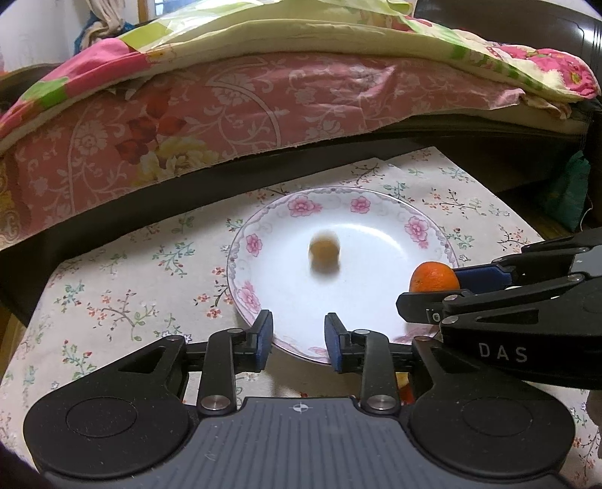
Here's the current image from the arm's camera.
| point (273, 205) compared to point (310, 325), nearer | point (310, 325) |
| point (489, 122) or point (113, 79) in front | point (113, 79) |
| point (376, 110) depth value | 12 inches |
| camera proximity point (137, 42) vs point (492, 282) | point (492, 282) |
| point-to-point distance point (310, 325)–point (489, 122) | 19 inches |
